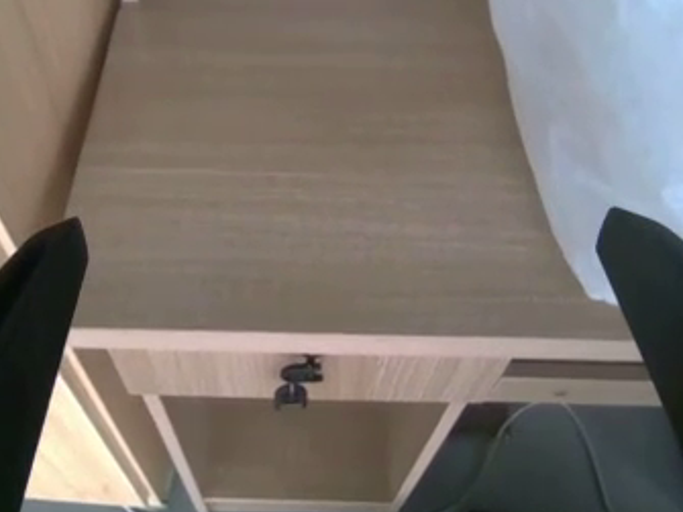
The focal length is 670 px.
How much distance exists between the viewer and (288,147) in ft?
1.653

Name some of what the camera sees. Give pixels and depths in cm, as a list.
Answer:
- counter (298, 192): 48.1 cm

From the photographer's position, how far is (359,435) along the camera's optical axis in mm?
998

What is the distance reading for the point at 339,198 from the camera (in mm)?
481

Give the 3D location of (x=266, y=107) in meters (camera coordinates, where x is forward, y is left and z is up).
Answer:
(0.527, 0.061, 0.115)

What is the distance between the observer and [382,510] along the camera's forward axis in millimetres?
990

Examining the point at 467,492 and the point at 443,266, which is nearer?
the point at 443,266

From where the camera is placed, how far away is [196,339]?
16.47 inches

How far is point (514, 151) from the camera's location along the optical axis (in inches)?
20.63

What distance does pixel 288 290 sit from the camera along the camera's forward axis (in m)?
0.434

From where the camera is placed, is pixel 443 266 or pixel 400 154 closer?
pixel 443 266

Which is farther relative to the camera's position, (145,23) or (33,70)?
(145,23)

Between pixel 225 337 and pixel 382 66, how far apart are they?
275 mm

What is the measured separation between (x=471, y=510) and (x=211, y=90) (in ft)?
2.604

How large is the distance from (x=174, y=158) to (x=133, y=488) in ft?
1.807

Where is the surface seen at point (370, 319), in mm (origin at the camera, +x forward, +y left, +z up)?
(427, -16, -41)

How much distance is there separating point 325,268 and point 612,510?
0.848m

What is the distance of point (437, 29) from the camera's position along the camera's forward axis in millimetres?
599
